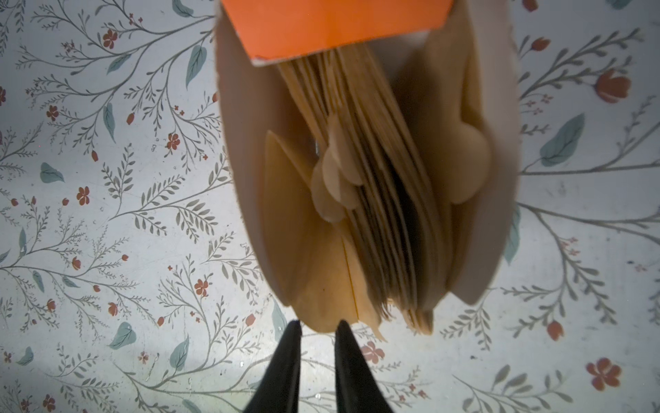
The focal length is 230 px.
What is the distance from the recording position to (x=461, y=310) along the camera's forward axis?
0.480 feet

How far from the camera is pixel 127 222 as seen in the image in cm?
20.4

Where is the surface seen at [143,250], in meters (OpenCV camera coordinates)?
(-0.151, 0.040, 0.200)

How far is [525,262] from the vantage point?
138 mm

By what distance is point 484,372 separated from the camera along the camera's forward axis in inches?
5.69

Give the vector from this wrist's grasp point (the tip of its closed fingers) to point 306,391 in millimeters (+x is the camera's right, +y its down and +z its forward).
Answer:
(-8, 81, 77)

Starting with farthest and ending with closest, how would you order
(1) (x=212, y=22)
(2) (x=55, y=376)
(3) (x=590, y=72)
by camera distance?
1. (2) (x=55, y=376)
2. (1) (x=212, y=22)
3. (3) (x=590, y=72)

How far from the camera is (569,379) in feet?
0.44

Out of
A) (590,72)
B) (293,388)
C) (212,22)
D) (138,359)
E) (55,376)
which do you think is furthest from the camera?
(55,376)

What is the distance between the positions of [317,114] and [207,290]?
0.18 meters

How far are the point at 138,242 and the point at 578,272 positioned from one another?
12.37 inches

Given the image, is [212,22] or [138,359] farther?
[138,359]

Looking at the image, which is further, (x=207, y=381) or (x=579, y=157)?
(x=207, y=381)

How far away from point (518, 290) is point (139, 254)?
284 mm

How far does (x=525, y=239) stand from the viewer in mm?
138

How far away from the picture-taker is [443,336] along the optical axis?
14.9 cm

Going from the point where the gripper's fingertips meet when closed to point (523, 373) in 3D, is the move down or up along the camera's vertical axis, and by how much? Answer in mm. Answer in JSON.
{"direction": "down", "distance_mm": 47}

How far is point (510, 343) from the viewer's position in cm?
14.1

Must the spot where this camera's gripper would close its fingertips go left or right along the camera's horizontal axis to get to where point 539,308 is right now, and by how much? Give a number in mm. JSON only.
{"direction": "right", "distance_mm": 132}

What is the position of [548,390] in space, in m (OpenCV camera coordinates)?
(0.136, 0.105, 0.137)

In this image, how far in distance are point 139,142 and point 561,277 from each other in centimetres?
31.4

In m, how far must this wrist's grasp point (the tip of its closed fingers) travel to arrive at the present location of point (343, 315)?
0.01

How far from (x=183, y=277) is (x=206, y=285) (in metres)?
0.02

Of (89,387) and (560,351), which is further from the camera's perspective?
(89,387)

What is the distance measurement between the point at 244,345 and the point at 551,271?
8.28 inches

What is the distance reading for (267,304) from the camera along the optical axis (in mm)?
176

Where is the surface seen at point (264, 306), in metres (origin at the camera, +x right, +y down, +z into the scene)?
(-0.042, 0.075, 0.177)
